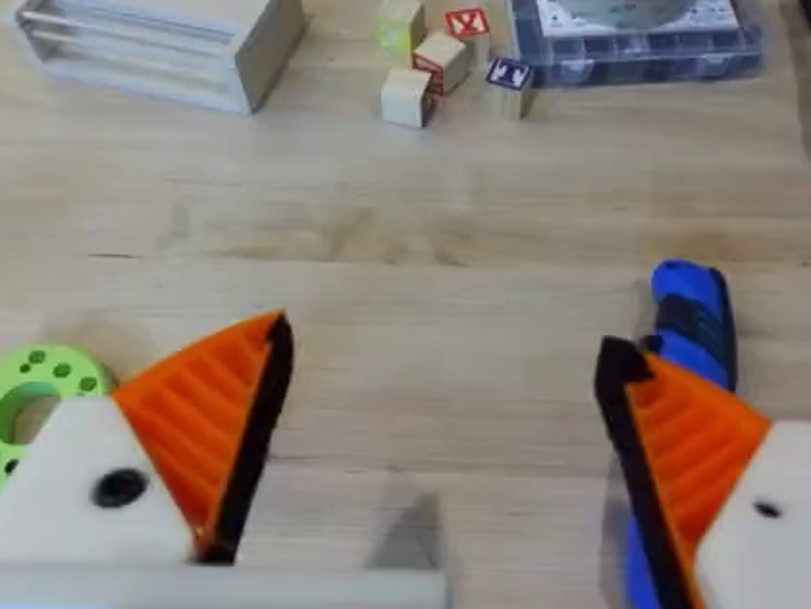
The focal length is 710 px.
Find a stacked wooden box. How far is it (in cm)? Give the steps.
Pixel: (158, 35)
Opposite edges: (27, 40), (299, 40)
Size in pixels = 299 - 27 = 272 px
Actual size ≈ 20.3 cm
Distance from the camera = focal length * actual size / size in pixels = 710 * 20.3 / 272 = 53.0 cm
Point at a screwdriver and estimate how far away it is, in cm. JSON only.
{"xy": [692, 322], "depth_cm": 39.7}
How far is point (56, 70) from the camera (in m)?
0.55
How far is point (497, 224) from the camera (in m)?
0.48
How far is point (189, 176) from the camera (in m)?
0.50
